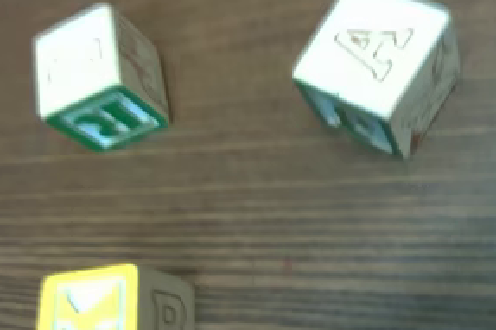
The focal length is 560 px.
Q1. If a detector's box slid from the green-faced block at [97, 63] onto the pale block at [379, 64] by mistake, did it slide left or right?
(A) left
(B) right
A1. (B) right

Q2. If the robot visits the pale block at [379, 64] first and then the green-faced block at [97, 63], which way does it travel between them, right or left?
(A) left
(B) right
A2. (A) left

